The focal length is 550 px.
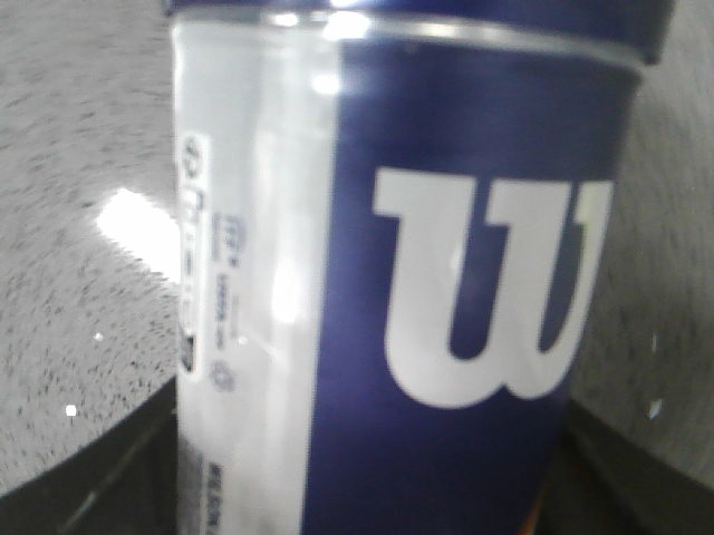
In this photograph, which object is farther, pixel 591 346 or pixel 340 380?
pixel 591 346

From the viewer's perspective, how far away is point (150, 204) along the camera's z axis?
0.748 ft

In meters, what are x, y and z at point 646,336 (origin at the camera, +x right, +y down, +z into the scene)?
(0.113, 0.031, 0.214)

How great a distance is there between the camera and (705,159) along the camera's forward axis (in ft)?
0.693

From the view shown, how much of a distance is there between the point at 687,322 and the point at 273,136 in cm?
20.6

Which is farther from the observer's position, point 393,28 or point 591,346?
point 591,346

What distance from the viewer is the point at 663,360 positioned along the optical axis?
0.701ft

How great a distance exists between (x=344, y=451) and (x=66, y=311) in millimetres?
199

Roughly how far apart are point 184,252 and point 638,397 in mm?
199

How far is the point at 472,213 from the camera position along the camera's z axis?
6.3cm

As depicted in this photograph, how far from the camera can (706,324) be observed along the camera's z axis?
21.2cm

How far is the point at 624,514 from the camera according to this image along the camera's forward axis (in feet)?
0.206

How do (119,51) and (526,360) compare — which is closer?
(526,360)

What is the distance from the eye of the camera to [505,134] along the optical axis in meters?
0.061

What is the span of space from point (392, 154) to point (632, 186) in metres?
0.184

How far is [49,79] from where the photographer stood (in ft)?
0.757

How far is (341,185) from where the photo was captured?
0.063m

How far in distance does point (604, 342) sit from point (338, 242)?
18.4cm

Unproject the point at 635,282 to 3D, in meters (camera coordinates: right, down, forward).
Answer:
(0.109, 0.011, 0.214)

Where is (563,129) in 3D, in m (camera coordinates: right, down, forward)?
(0.024, -0.014, 0.063)

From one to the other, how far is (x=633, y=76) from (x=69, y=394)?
238 mm
